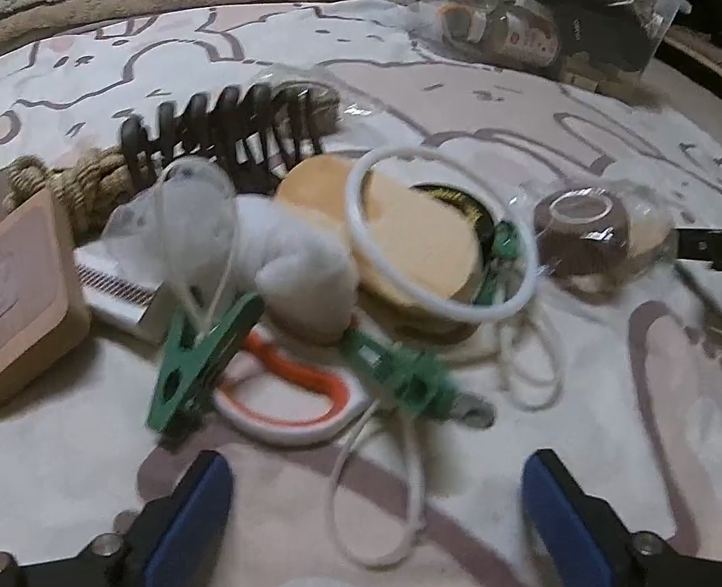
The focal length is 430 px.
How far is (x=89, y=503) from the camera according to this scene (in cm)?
9.8

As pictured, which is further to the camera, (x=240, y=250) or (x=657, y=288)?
(x=657, y=288)

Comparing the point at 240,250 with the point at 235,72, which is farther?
the point at 235,72

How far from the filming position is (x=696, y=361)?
162 millimetres

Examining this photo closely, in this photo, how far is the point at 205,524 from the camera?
3.46 inches

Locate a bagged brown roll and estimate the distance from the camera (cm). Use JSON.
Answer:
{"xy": [587, 230], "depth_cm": 16.8}

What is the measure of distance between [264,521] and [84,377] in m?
0.083

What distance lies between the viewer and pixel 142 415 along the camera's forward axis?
0.400ft

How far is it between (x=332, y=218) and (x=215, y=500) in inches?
4.16

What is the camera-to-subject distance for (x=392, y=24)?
21.85 inches

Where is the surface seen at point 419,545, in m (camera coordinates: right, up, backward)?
(0.016, -0.068, -0.103)

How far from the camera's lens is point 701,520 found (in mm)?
104

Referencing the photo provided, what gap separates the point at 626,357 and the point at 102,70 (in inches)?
20.47

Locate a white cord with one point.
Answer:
[377, 491]

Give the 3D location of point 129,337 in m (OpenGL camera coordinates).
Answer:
(-0.085, -0.014, -0.142)

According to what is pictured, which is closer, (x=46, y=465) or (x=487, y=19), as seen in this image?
(x=46, y=465)

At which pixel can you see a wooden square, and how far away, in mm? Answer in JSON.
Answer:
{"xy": [15, 301], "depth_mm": 119}

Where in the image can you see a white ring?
(440, 237)

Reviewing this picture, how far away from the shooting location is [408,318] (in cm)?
15.7

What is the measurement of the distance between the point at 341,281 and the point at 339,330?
19 mm

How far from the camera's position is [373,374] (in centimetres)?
12.7
